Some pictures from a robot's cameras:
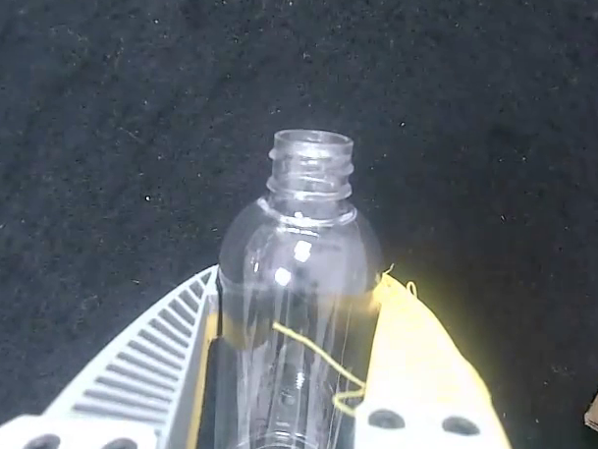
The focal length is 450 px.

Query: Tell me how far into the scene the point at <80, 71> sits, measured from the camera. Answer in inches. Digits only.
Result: 6.1
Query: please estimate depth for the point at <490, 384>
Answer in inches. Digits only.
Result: 6.6
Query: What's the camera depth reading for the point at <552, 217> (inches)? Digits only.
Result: 6.8
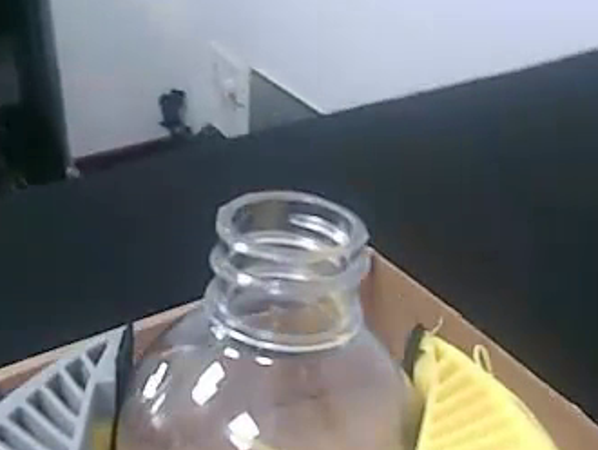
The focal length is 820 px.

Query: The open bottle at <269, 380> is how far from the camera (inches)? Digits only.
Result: 4.3
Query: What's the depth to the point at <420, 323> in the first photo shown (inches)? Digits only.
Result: 4.3
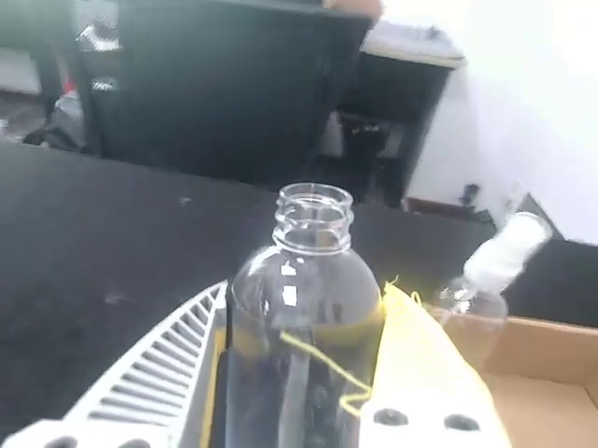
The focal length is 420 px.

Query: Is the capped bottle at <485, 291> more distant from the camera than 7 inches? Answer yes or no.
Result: Yes
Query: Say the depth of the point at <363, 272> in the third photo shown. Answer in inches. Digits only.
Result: 4.6
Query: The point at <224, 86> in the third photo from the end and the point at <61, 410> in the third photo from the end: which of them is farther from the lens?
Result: point at <224, 86> in the third photo from the end
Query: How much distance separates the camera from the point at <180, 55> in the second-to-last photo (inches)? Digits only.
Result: 68.7
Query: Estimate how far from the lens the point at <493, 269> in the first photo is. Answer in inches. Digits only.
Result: 6.7
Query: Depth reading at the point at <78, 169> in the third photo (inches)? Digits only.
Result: 20.2
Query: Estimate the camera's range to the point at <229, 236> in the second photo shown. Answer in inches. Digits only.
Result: 4.2
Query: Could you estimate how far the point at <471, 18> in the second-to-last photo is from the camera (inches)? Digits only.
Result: 38.9
